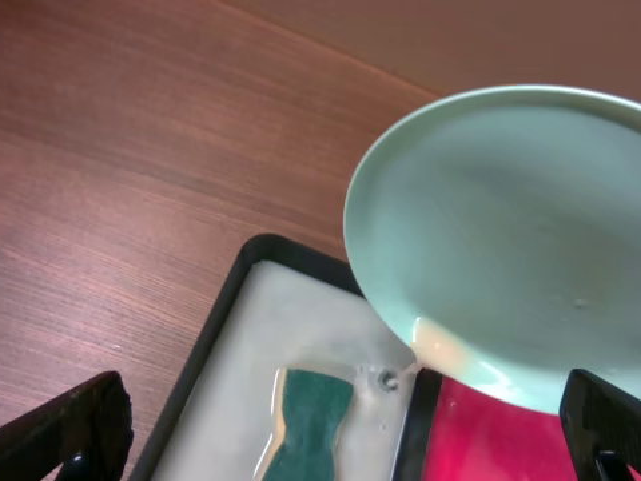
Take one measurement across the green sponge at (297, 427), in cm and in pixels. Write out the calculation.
Real size ≈ 4.7 cm
Edges: (275, 424), (337, 433)
Size in pixels = √((337 - 275)² + (433 - 424)²) = 63 px
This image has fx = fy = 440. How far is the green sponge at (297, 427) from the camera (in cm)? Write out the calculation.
Depth = focal length · real size / size in pixels = 440 · 4.7 / 63 = 32.8 cm
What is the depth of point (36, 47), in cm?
43.7
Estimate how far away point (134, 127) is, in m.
0.42
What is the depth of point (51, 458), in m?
0.07
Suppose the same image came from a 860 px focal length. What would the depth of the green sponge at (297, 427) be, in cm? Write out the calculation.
Depth = focal length · real size / size in pixels = 860 · 4.7 / 63 = 64.2 cm
